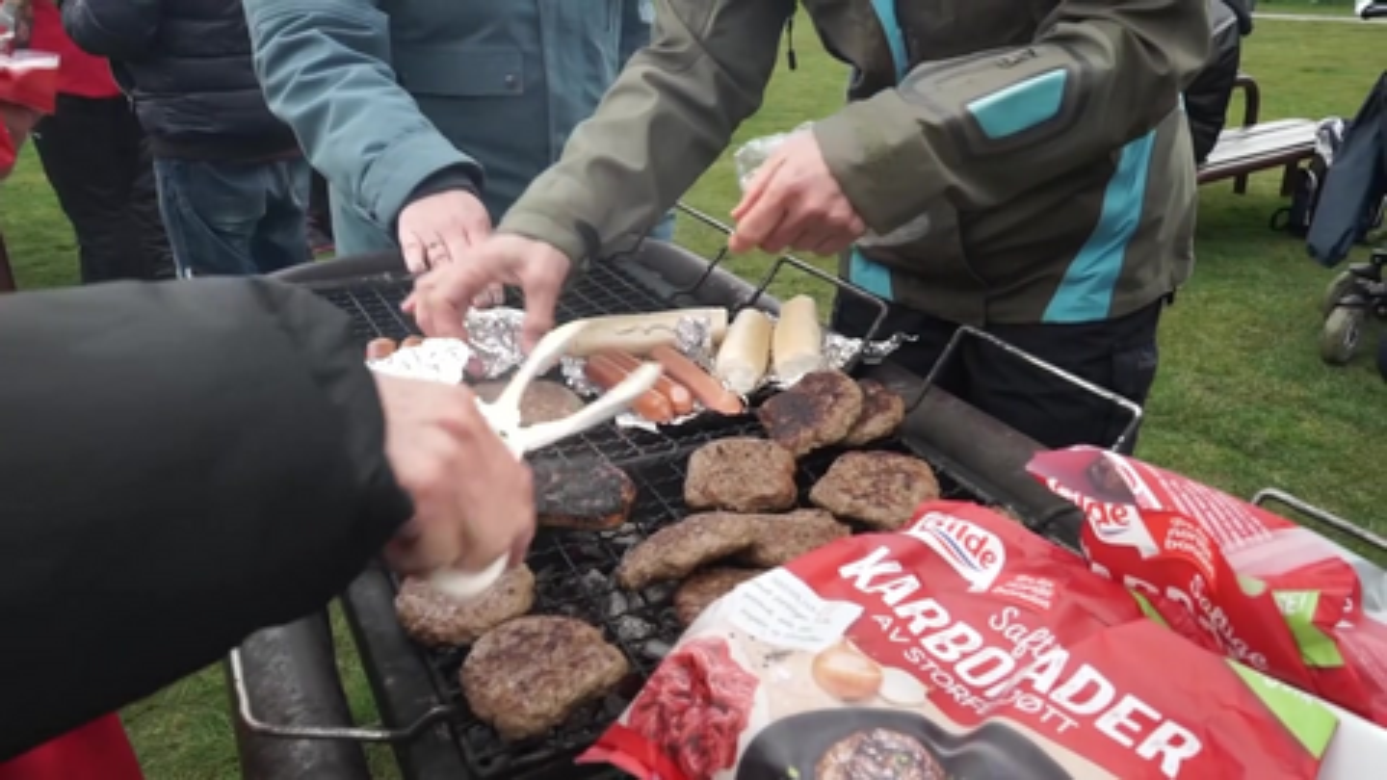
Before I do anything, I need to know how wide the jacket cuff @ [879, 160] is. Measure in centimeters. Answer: 9.8
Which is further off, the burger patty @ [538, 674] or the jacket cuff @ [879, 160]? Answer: jacket cuff
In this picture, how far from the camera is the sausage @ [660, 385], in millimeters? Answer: 1432
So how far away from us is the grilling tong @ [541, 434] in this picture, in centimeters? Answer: 114.1
